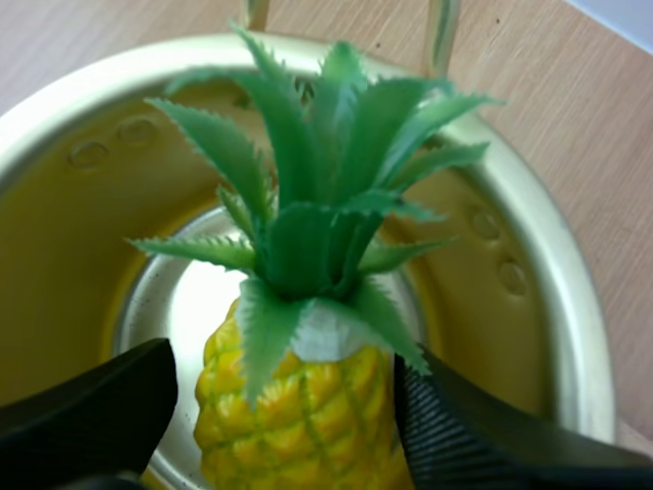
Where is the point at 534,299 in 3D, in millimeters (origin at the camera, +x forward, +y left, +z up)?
(92, -47, -12)

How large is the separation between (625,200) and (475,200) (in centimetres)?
11.1

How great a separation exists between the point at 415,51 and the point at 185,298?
14.6cm

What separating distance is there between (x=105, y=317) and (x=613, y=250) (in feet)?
0.665

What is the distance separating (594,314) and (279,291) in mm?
67

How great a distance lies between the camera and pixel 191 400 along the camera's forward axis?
15.1 centimetres

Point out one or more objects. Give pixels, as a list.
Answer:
- pineapple (306, 407)

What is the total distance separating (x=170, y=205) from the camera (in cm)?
14.5

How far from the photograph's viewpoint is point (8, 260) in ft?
0.346

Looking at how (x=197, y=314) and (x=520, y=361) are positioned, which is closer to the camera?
(x=520, y=361)

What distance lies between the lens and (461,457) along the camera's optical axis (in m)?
0.068

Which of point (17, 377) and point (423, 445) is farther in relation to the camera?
point (17, 377)

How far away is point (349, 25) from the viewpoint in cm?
17.9

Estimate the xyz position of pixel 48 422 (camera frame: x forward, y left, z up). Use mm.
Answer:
(65, 47, -29)

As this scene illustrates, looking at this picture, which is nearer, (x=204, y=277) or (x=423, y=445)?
(x=423, y=445)

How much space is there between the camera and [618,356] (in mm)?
154

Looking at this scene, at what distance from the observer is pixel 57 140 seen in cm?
9.9

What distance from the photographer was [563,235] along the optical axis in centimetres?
8.5
